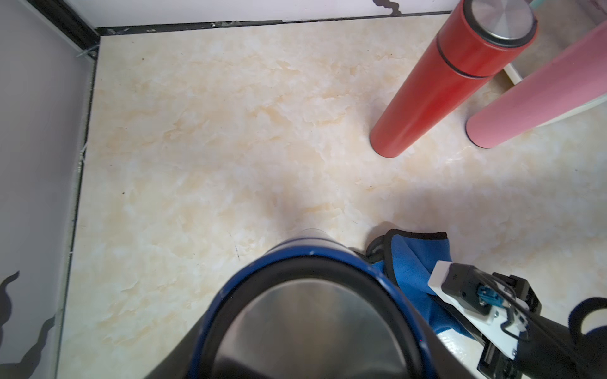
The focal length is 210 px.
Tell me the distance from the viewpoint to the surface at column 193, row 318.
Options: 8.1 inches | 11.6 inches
11.6 inches
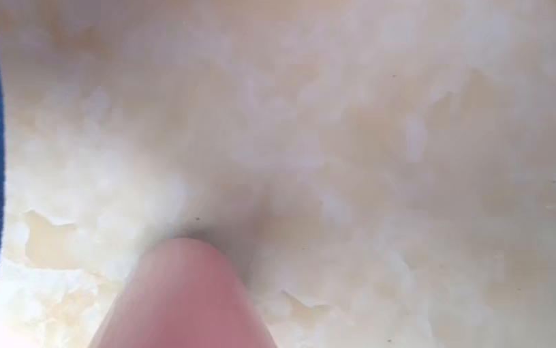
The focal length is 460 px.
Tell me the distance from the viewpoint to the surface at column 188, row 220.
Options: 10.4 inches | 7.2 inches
10.4 inches
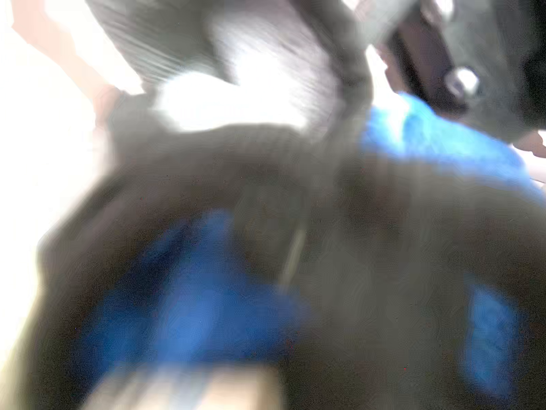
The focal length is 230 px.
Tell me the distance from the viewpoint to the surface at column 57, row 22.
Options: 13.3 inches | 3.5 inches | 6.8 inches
13.3 inches
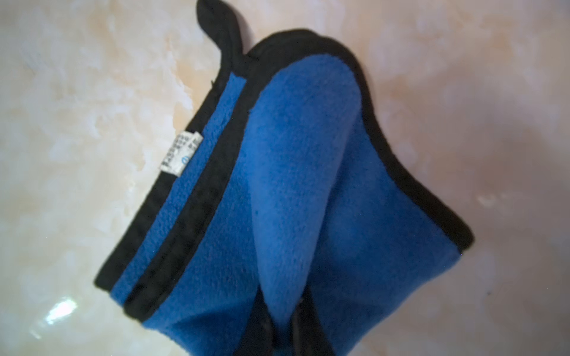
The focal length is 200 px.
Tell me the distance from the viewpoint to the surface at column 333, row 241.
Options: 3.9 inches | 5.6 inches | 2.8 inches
3.9 inches
